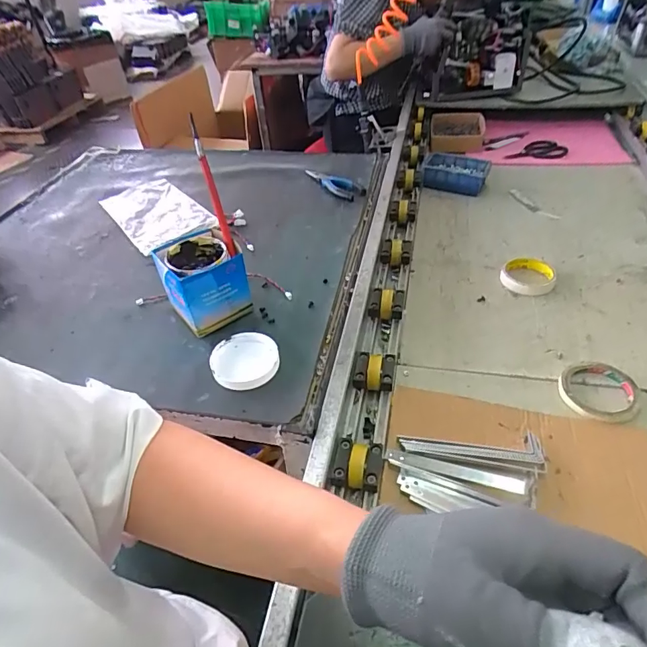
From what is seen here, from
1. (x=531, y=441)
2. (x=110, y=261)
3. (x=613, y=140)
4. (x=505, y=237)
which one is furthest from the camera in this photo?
(x=613, y=140)

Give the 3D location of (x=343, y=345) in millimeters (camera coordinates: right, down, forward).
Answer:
(27, 29, 616)

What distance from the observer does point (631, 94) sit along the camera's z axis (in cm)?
126.1

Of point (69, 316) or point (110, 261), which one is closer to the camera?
point (69, 316)

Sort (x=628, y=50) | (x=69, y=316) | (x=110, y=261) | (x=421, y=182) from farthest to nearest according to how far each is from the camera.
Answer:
(x=628, y=50) > (x=421, y=182) > (x=110, y=261) > (x=69, y=316)

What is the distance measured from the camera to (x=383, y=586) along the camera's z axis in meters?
0.20

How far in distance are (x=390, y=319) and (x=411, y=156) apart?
0.60 metres

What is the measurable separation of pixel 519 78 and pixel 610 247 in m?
0.74

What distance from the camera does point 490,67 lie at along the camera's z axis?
4.311 ft

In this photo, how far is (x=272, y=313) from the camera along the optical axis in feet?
2.19

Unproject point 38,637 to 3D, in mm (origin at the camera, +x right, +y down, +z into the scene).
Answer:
(-124, 137, 201)

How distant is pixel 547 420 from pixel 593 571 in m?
0.45

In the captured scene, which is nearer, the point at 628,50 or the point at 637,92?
the point at 637,92

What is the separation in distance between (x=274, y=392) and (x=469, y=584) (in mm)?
393

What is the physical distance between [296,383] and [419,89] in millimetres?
1152

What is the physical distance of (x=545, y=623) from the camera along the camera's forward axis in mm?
178

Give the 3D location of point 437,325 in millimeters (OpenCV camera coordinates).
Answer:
(184, 4, 743)

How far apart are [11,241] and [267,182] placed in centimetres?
50.9

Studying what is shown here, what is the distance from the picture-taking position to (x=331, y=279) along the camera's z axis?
725 millimetres

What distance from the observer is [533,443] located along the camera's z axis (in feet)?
1.82

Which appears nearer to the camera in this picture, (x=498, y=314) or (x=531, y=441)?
(x=531, y=441)

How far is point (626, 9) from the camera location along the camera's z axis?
64.40 inches

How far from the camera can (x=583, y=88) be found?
1.32 metres
